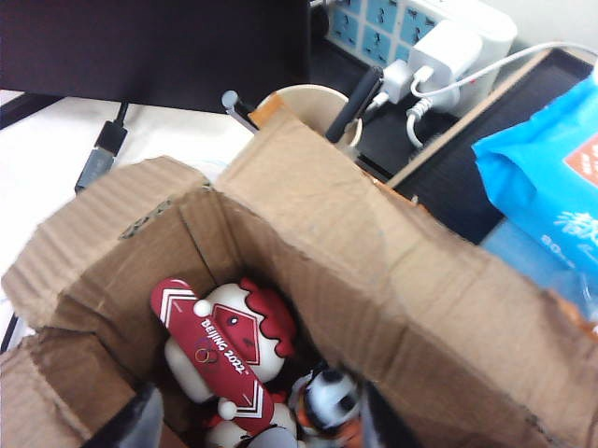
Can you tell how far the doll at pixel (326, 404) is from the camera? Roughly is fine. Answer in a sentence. I'd estimate 204 mm.
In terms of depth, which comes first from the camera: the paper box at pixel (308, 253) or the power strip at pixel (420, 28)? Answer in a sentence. Pretty sure it's the paper box.
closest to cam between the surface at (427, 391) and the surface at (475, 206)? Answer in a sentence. The surface at (427, 391) is closer.
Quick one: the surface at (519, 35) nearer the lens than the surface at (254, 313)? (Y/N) N.
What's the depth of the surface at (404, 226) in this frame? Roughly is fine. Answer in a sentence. That's 188 mm.
